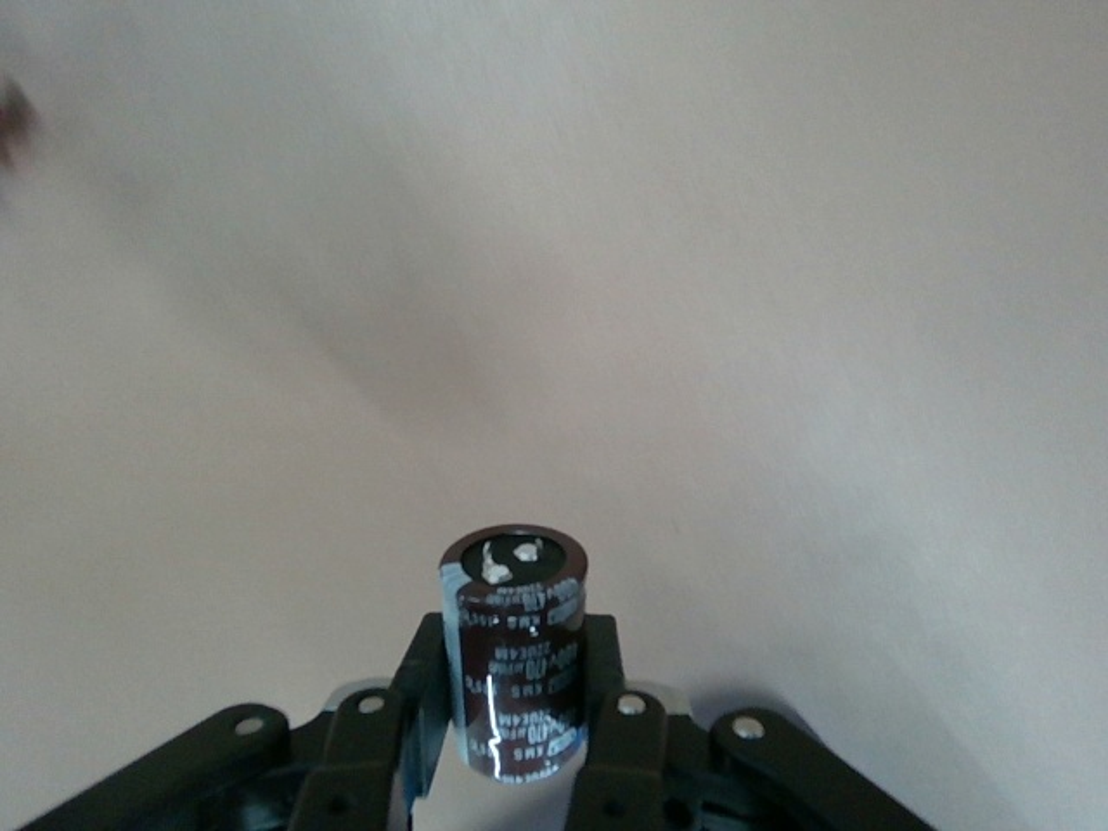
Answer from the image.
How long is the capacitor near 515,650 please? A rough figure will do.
It's about 54 millimetres long.
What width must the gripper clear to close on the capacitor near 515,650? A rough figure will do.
About 28 millimetres across.
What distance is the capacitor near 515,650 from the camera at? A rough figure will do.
The depth is 129 millimetres.
